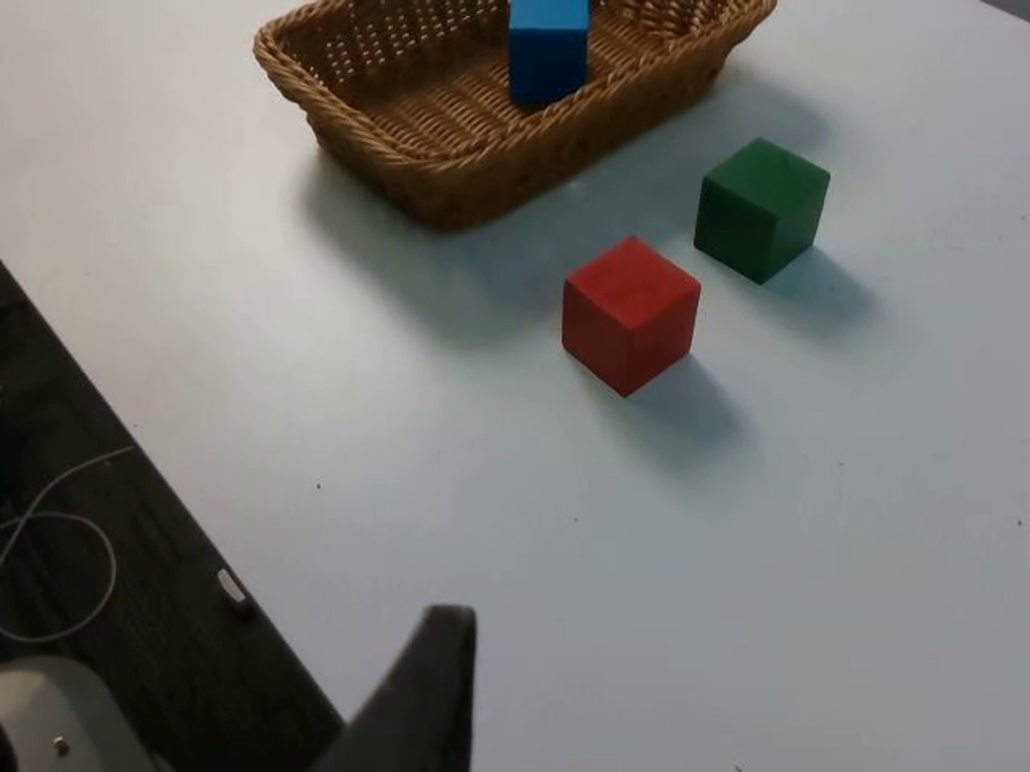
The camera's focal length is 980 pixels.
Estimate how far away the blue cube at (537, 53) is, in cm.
61.1
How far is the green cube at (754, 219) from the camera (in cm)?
51.7
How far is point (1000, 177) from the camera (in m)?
0.604
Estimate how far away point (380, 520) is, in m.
0.454
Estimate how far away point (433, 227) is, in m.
0.583
